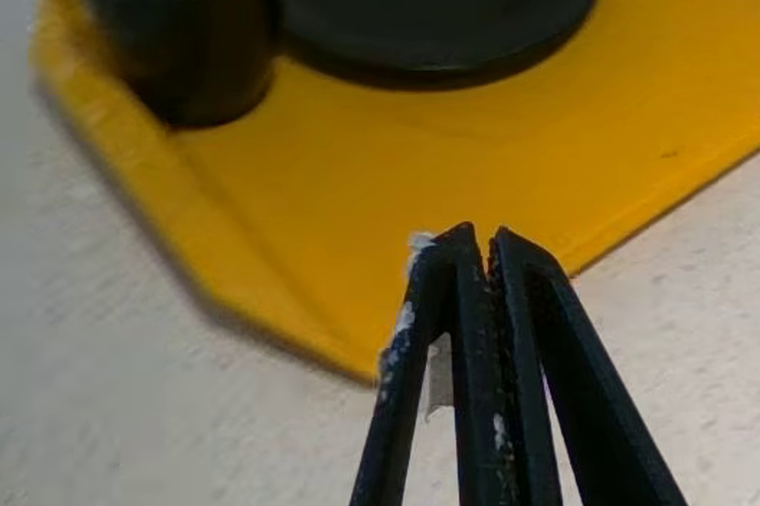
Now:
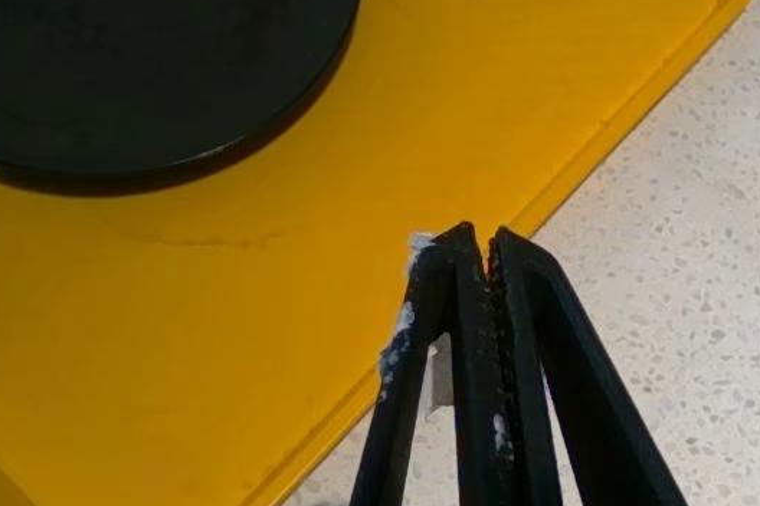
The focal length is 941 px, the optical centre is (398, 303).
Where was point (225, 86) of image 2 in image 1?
[490, 25]
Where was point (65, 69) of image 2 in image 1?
out of view
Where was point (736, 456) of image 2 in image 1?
out of view
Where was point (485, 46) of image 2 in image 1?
[703, 32]
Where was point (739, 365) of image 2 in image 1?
out of view
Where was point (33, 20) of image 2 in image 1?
out of view
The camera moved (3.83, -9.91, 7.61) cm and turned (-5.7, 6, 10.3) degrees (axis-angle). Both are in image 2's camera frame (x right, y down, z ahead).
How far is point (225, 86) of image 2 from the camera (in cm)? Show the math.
In image 1: (490, 25)
Lens distortion: small
Corrected for the turn = (490, 25) rotated by (5.7, -6, -10.3) degrees = (332, -83)
Shift in y = -83 − 86 = -169 px
Pixels from centre = -83 − 303 = -386 px
Depth = (focal length × move down − pixels from centre × move ahead) ÷ shift = (941 × (-9.91) − (-386) × 7.61) ÷ (-169) = (-9325.31 − (-2937.46)) ÷ (-169) = -6387.85 ÷ (-169) = 37.8 cm
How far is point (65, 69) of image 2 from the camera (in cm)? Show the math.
In image 1: out of view, so can't triangulate
Estimated depth ≈ 38.2 cm
